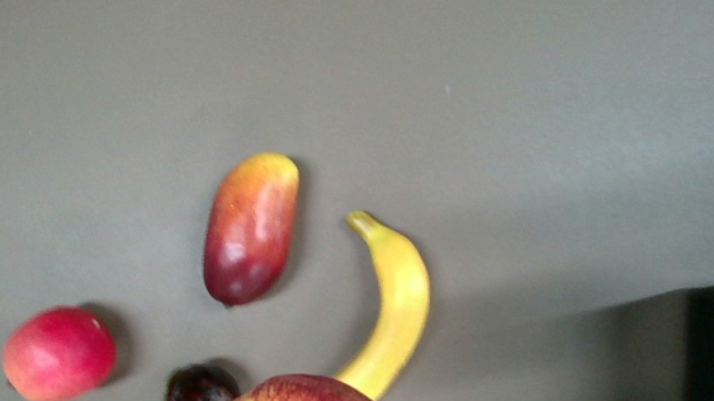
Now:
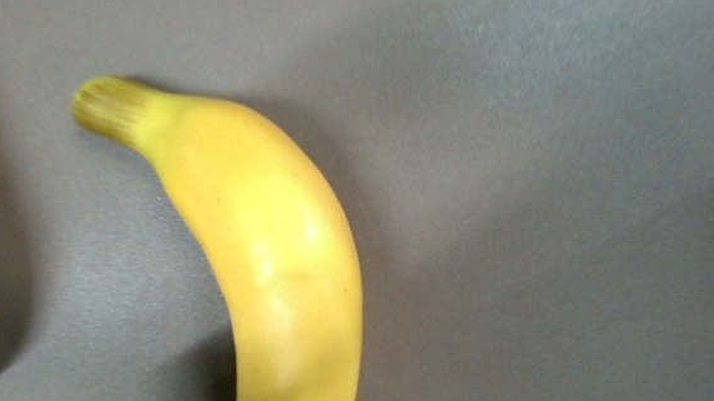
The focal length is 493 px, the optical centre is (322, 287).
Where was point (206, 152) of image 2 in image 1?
[393, 251]
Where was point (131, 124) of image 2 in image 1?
[367, 231]
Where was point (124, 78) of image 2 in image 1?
[364, 210]
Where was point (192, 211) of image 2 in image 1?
[381, 266]
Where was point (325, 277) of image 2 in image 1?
[417, 302]
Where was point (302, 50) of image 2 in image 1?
[429, 224]
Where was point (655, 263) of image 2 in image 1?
[527, 340]
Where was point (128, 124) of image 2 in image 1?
[366, 231]
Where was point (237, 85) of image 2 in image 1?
[402, 227]
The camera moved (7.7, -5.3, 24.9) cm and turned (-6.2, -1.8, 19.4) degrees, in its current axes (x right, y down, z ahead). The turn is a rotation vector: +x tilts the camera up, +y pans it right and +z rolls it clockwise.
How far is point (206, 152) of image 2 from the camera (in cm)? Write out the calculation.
Same point in image 1: (393, 251)
Lens distortion: small
Corrected for the turn = (393, 251) rotated by (6.2, 1.8, -19.4) degrees = (384, 173)
Shift in x = 384 − 206 = 178 px
Pixels from centre = 384 − 322 = 62 px
Depth = (focal length × move right − pixels from centre × move ahead) / shift = (493 × 7.7 − 62 × 24.9) / 178 = (3796.1 − 1543.8) / 178 = 2252.3 / 178 = 12.7 cm
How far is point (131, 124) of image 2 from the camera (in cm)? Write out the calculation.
Same point in image 1: (367, 231)
Lens distortion: small
Corrected for the turn = (367, 231) rotated by (6.2, 1.8, -19.4) degrees = (353, 162)
Shift in x = 353 − 131 = 222 px
Pixels from centre = 353 − 322 = 31 px
Depth = (focal length × move right − pixels from centre × move ahead) / shift = (493 × 7.7 − 31 × 24.9) / 222 = (3796.1 − 771.9) / 222 = 3024.2 / 222 = 13.6 cm
